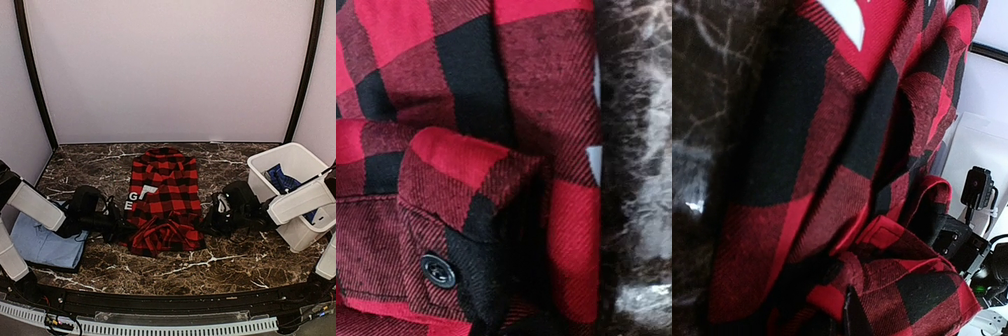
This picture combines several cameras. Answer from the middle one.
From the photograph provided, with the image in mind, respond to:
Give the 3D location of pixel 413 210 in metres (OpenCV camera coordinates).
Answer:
(-0.024, 0.011, 0.090)

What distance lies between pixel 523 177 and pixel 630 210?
1.13 inches

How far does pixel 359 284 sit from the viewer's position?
0.375 ft

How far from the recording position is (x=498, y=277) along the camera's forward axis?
0.079 metres

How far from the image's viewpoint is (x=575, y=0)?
68 millimetres

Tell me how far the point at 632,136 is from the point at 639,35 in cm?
2.4

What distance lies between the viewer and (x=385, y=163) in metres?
0.108

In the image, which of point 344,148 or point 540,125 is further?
point 344,148

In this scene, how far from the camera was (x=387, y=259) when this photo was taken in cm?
10.6

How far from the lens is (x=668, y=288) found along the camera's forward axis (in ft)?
0.251

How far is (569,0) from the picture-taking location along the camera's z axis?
0.225ft

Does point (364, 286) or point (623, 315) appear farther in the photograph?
point (364, 286)

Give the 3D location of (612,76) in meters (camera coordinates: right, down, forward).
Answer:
(0.026, -0.022, 0.080)

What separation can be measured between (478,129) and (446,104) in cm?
1.5

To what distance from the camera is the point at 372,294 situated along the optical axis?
0.361ft

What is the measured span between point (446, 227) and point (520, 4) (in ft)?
0.189

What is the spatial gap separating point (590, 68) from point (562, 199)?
0.030 meters

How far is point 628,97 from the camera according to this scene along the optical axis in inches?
3.06

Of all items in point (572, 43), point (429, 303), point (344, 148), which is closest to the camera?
point (572, 43)

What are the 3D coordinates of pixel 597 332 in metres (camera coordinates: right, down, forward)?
(0.028, 0.050, 0.094)

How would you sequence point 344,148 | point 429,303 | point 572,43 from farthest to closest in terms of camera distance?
1. point 344,148
2. point 429,303
3. point 572,43

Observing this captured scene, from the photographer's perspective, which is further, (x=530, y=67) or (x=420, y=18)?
(x=420, y=18)

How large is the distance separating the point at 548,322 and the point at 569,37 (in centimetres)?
6.8
